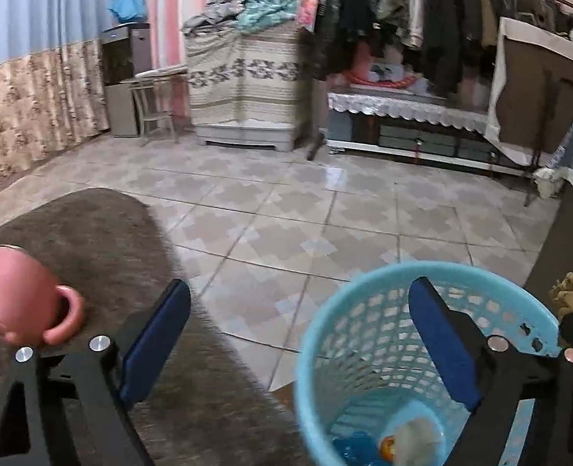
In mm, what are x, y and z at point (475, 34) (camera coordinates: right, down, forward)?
(996, -1014, 1088)

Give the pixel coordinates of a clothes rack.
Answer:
[444,9]

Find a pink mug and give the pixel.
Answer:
(23, 301)

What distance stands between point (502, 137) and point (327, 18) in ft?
3.726

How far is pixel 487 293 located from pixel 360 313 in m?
0.136

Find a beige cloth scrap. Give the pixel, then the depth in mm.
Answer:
(417,442), 278 mm

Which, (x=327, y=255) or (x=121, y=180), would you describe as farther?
(x=121, y=180)

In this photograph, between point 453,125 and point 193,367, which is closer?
point 193,367

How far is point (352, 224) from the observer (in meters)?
1.207

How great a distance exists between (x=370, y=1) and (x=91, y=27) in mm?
2361

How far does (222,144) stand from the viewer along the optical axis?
6.632ft

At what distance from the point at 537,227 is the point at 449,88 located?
2.928ft

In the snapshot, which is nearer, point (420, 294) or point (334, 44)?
point (420, 294)

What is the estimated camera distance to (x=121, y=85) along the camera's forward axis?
2.061m

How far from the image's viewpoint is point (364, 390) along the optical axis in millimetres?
363

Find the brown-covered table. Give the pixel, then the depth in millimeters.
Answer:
(55, 228), 287 millimeters

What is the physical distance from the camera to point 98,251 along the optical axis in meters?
0.271

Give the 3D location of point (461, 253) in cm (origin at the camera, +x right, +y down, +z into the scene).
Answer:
(67.6, 9.4, 103.0)

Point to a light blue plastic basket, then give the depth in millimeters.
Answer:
(512, 306), 233 millimeters

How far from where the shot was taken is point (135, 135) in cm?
229.8

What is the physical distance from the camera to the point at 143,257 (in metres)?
0.287

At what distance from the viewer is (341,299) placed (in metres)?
0.239
